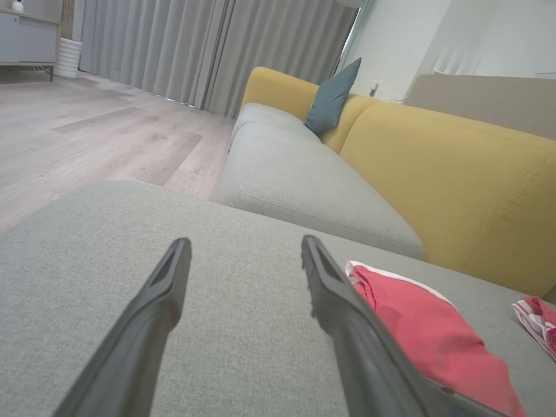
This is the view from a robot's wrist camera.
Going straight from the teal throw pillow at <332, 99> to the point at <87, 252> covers 1.86 m.
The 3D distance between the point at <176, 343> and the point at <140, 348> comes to 0.19 m.
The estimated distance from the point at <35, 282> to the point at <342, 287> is 0.28 m.
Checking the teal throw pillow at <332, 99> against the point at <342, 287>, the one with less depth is the point at <342, 287>.
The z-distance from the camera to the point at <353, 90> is 2.80 m.
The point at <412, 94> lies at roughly 1.83 m from the camera.
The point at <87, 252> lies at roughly 0.28 m from the camera.
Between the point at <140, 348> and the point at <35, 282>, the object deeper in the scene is the point at <35, 282>.
